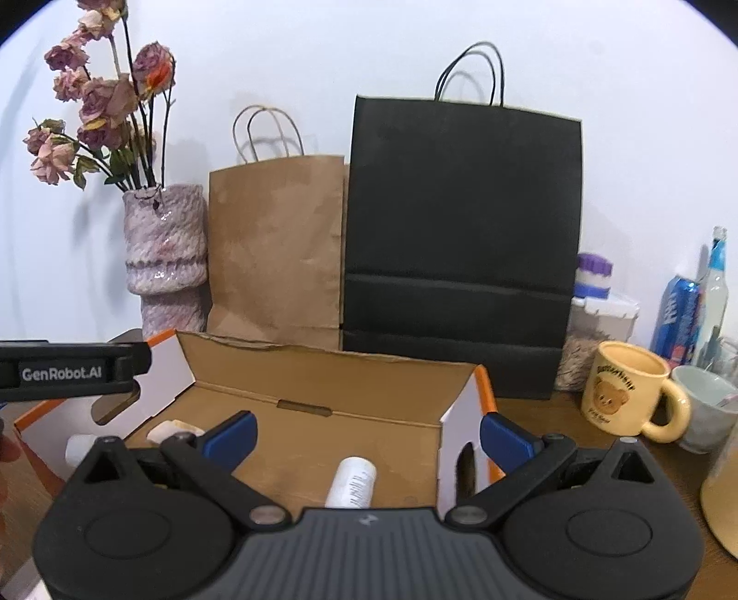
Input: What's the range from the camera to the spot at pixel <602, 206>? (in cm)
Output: The depth is 39.0 cm.
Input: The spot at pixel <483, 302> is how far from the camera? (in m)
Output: I'd estimate 0.350 m.
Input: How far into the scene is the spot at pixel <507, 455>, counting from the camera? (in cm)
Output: Approximately 10.6 cm.
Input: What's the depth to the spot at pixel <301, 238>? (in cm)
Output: The camera is 40.3 cm from the spot at pixel <301, 238>.
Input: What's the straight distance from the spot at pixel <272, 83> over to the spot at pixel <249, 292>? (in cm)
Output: They're about 31.9 cm apart.
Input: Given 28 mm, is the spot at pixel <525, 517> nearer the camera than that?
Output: No.
